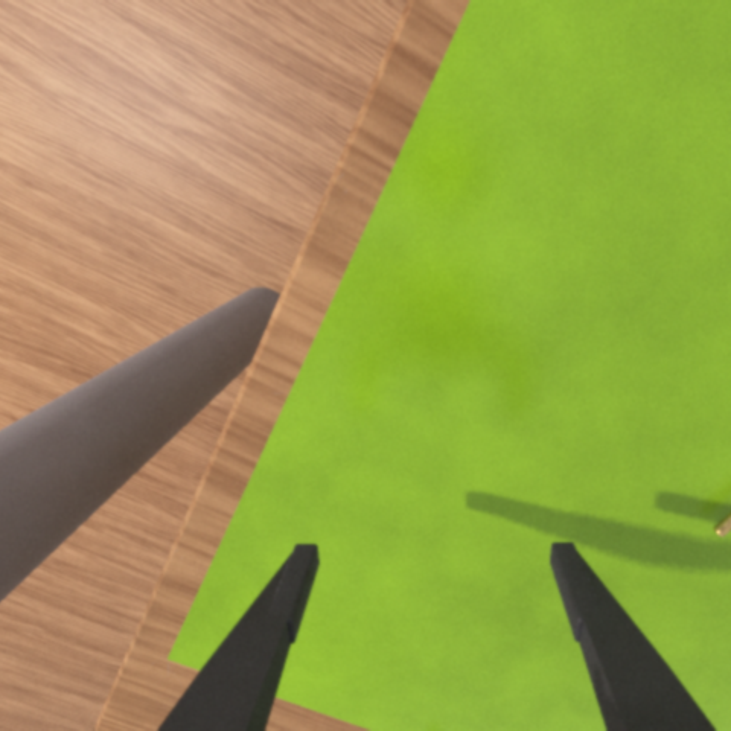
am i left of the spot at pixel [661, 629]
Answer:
yes
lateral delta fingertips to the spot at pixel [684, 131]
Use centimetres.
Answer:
right by 6.4 centimetres
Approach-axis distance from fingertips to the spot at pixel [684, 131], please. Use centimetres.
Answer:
3.4 centimetres
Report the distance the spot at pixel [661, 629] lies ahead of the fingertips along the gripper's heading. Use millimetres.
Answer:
41 millimetres
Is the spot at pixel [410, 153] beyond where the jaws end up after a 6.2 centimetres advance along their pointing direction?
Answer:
no
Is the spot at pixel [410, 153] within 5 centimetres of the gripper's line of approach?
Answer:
no
